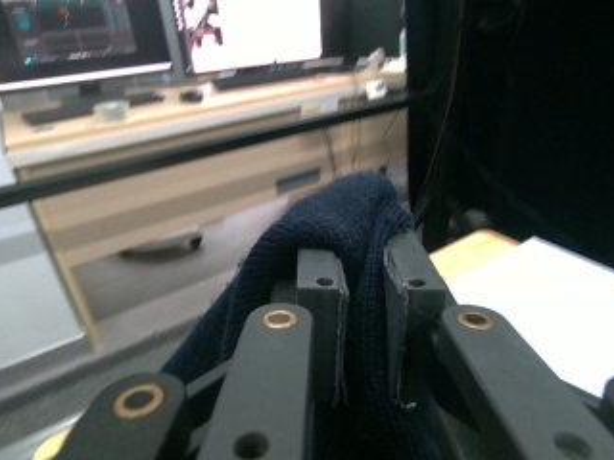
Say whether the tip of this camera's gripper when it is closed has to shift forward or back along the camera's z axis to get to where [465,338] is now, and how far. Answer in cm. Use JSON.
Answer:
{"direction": "back", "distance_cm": 4.8}

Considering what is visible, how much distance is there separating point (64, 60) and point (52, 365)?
3.468 ft

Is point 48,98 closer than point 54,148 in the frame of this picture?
No

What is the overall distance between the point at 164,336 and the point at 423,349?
5.125 feet

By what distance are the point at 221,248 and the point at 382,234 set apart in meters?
1.968

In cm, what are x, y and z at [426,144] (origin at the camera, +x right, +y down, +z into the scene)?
(47.1, -33.6, 163.0)

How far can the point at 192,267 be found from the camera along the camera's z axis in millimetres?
1890

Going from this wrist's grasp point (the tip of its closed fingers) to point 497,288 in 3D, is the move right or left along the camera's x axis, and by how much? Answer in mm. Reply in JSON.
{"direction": "right", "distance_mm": 280}

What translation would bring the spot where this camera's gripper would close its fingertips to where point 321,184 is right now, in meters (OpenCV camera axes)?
(0.051, -0.204, 1.700)

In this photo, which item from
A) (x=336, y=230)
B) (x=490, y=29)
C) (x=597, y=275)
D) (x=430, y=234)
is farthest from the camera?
(x=430, y=234)

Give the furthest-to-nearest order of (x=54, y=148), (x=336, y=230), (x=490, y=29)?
(x=490, y=29)
(x=54, y=148)
(x=336, y=230)

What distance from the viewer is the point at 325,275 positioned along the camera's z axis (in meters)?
0.085

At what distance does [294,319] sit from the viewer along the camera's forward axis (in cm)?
7.1

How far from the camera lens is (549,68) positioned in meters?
1.380

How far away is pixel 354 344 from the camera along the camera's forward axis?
88mm

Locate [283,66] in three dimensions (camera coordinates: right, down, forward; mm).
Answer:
(-109, -742, 1879)

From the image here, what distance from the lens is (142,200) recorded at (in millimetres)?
1412

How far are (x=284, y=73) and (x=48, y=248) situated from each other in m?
1.147

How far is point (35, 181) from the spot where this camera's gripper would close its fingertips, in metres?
1.023

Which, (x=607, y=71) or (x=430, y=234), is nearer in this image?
(x=607, y=71)

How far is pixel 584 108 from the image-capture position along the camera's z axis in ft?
4.321

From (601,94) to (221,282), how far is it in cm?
150.7

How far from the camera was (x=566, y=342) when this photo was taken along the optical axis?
20.71 inches

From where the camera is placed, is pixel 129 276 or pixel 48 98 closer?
pixel 48 98

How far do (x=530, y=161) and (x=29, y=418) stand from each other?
1.875 meters

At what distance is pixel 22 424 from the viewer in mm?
1222

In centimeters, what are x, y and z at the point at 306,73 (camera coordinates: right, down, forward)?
(-0.5, -69.3, 184.1)
